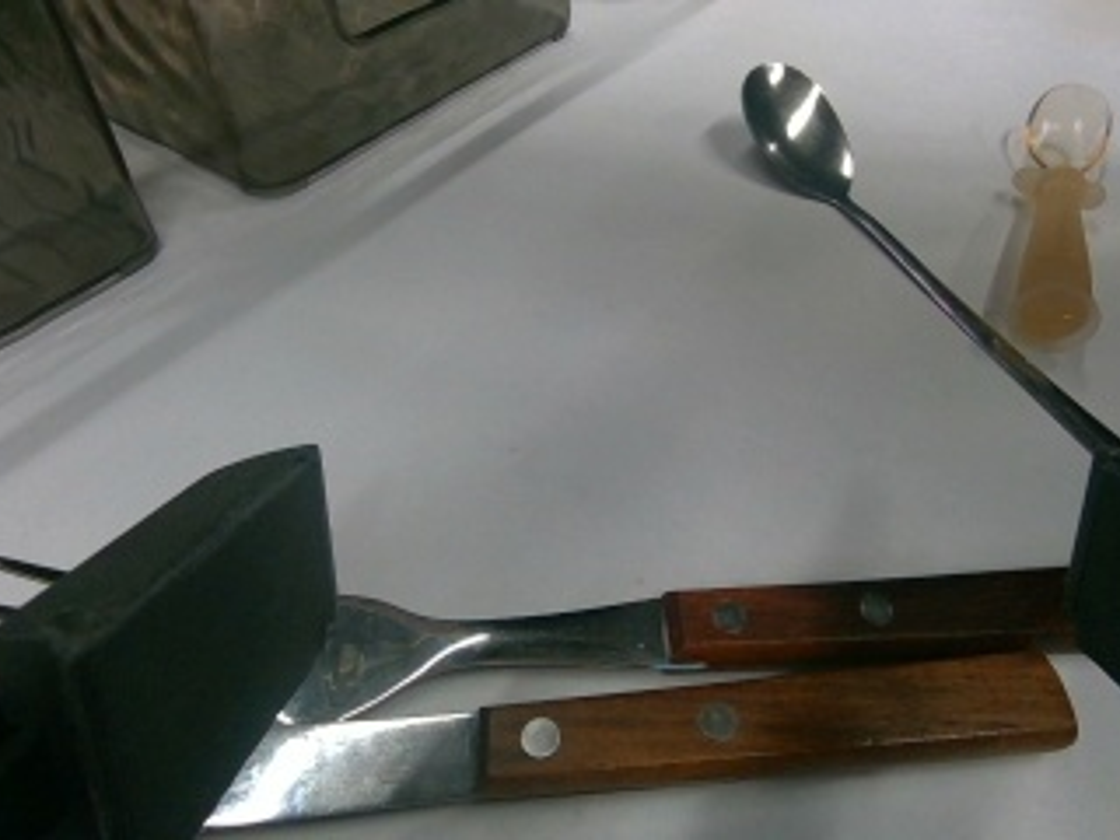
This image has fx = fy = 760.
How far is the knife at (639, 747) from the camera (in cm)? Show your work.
Physical size ≈ 1.3 cm
Endpoints: (634, 695), (643, 785)
Size in pixels = √((643 - 634)² + (785 - 695)²) = 90 px
Depth = focal length · physical size / size in pixels = 760 · 1.3 / 90 = 11.0 cm
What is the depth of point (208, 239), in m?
0.20
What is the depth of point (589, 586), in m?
0.14
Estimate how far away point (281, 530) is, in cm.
7.7
